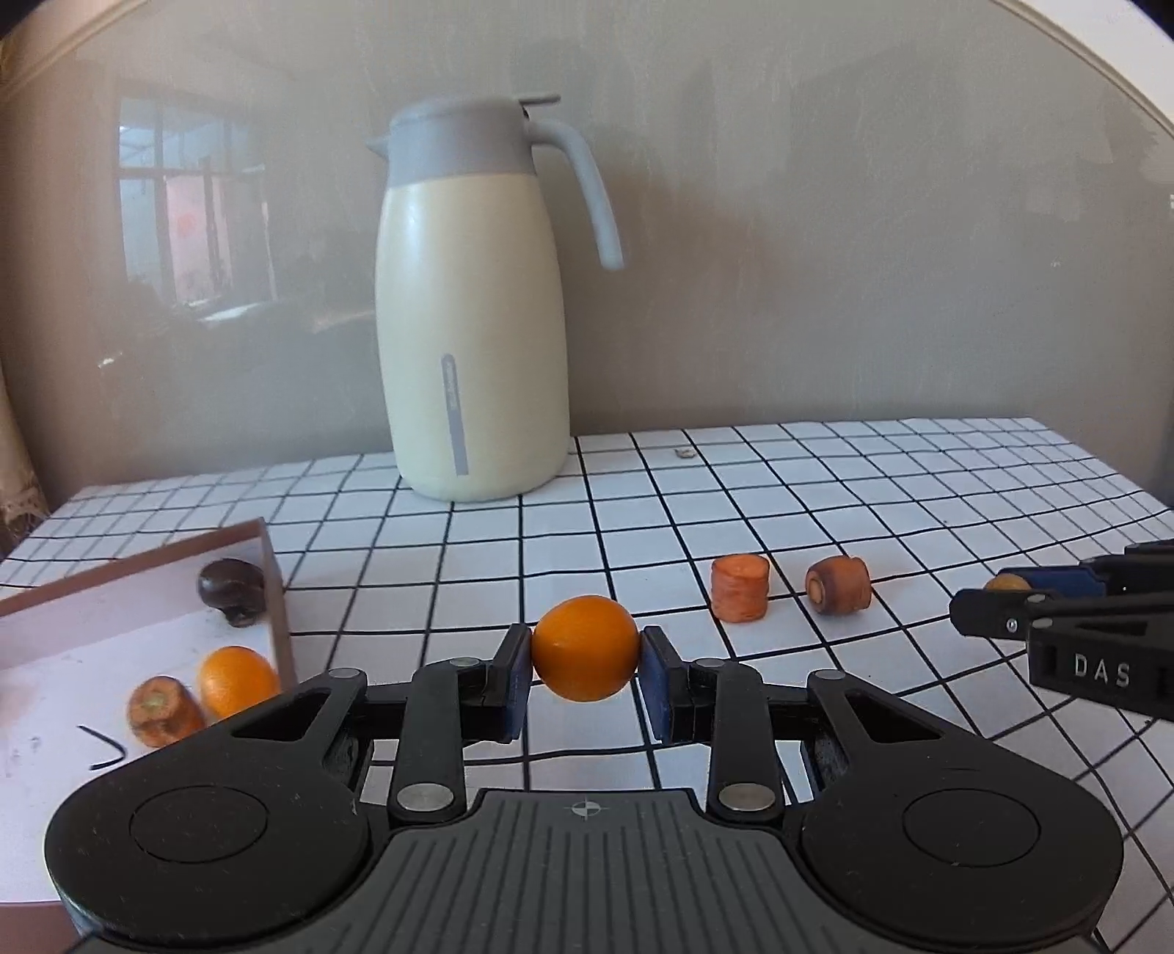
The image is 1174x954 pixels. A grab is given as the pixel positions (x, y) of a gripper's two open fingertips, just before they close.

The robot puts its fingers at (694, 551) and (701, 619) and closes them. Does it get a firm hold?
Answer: No

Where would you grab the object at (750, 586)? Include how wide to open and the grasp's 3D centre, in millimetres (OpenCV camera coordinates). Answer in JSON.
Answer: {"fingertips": [[688, 590], [787, 605]], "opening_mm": 51, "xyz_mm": [76, 46, 267]}

